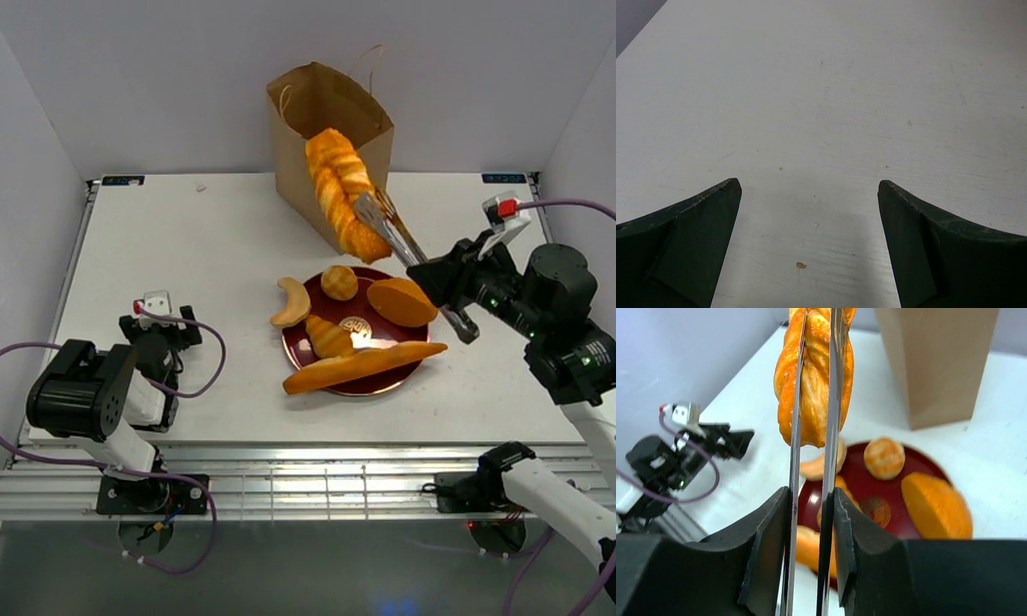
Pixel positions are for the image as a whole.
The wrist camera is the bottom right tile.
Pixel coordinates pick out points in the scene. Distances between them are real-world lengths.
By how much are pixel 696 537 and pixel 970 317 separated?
2.193ft

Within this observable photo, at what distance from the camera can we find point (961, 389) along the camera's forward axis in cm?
43.1

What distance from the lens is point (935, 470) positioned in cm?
46.5

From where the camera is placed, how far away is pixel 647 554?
3.3cm

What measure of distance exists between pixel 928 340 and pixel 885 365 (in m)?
0.315

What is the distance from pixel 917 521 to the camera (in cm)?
42.7

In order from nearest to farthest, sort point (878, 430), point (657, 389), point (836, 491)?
1. point (836, 491)
2. point (878, 430)
3. point (657, 389)

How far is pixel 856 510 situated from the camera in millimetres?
107

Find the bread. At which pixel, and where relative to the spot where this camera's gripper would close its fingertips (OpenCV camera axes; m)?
(815, 378), offset (0.003, -0.069, 0.000)

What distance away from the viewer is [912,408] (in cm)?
47.6

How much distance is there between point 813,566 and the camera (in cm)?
39.9

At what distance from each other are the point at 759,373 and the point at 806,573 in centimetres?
63.7

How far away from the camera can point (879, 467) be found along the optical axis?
0.474 meters

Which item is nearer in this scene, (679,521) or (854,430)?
(854,430)

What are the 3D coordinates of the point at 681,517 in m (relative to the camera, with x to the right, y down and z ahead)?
(-0.358, 0.131, 0.637)

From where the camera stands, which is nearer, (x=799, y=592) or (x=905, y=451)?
(x=799, y=592)

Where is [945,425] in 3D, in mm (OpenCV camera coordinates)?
(258, -85, 519)

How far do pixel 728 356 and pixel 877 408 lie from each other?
0.570 metres
